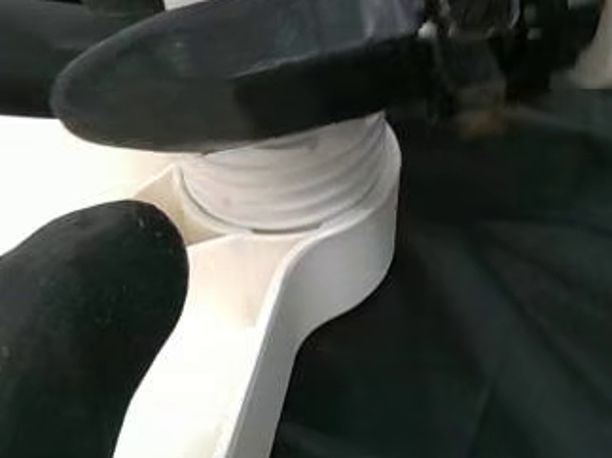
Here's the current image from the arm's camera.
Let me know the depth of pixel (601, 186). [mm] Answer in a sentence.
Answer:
The depth of pixel (601, 186) is 202 mm.
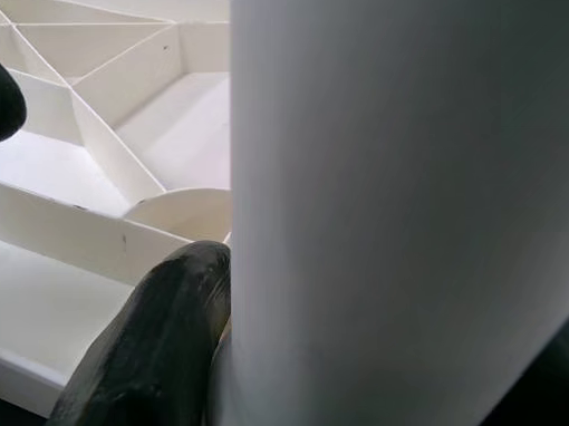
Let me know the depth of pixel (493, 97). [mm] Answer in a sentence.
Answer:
The depth of pixel (493, 97) is 43 mm.
